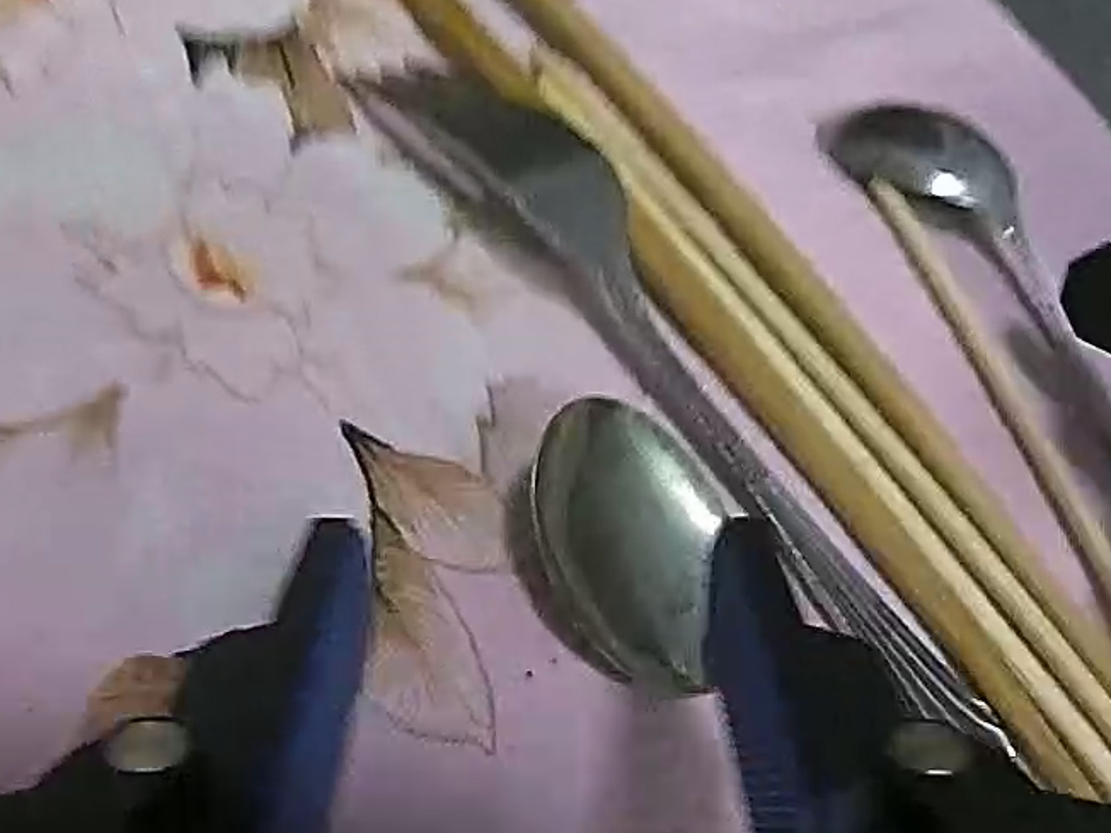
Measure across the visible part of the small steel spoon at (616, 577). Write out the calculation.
Physical size ≈ 3.6 cm
Endpoints: (603, 669), (640, 411)
Apparent size = √((640 − 603)² + (669 − 411)²) = 261 px
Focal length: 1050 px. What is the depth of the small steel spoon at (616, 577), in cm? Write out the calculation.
Distance = focal length × physical size ÷ apparent size = 1050 × 3.6 ÷ 261 = 14.5 cm
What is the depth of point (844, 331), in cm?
18.3
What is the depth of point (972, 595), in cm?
15.7
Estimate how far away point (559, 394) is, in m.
0.163
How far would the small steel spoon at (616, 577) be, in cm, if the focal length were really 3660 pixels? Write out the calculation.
Distance = focal length × physical size ÷ apparent size = 3660 × 3.6 ÷ 261 = 50.5 cm
